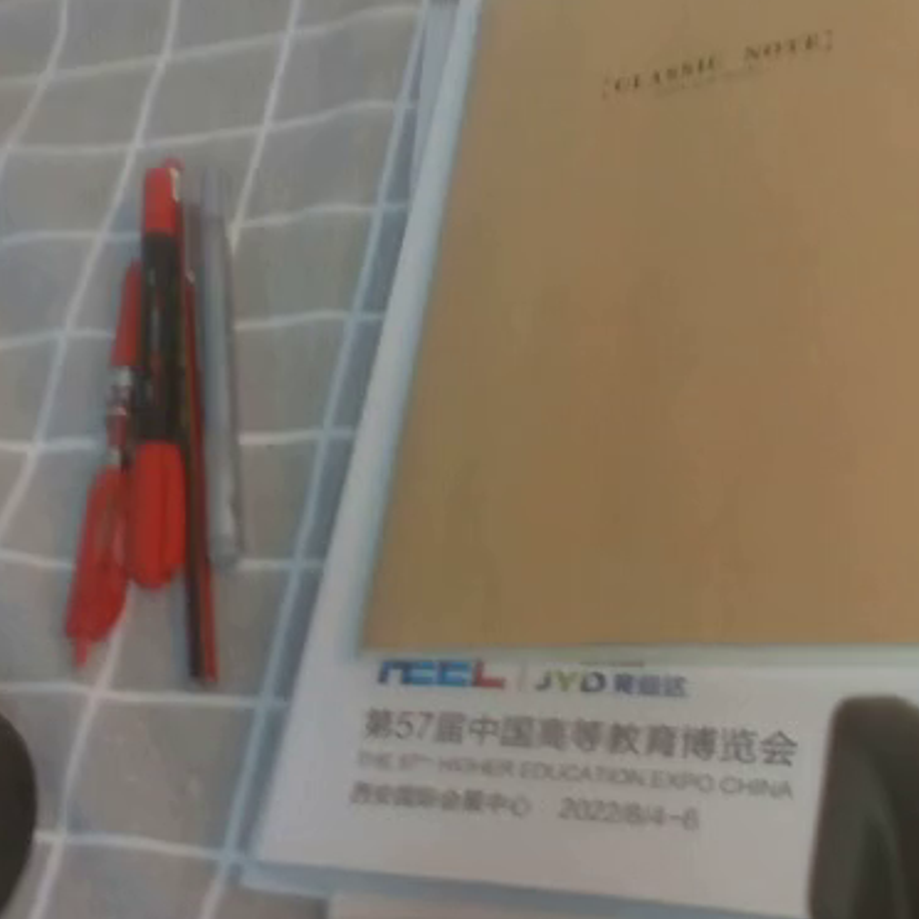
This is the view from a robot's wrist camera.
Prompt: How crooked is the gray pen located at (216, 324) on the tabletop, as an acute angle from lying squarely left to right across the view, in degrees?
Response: approx. 83 degrees

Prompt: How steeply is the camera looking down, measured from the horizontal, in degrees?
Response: approx. 52 degrees

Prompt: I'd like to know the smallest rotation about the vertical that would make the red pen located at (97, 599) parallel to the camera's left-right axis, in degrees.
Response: approx. 87 degrees

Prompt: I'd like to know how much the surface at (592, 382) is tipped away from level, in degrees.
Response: approx. 3 degrees

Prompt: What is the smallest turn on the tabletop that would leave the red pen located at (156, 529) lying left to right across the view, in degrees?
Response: approx. 86 degrees

